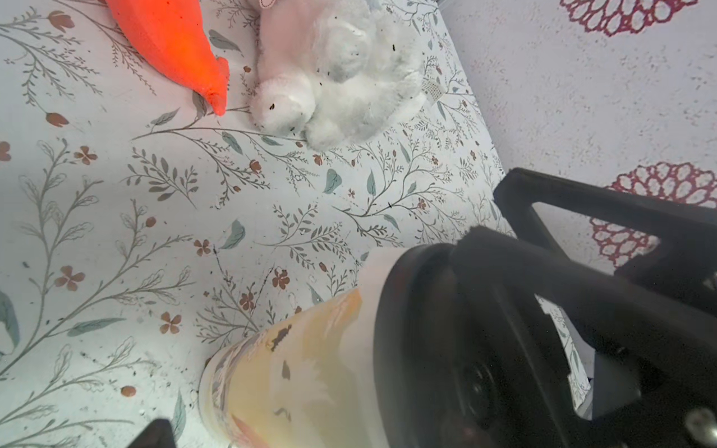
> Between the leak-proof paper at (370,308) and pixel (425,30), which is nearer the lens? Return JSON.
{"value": "leak-proof paper at (370,308)"}
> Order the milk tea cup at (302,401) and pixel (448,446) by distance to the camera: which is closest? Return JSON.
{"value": "pixel (448,446)"}
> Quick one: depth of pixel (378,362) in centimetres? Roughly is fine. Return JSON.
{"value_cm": 12}
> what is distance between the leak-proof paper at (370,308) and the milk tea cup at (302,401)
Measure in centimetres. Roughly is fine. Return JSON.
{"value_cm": 5}
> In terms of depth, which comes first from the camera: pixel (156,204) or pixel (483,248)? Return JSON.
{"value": "pixel (483,248)"}
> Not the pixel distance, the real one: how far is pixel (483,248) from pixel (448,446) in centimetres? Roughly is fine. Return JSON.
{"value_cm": 5}
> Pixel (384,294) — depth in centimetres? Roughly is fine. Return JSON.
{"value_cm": 13}
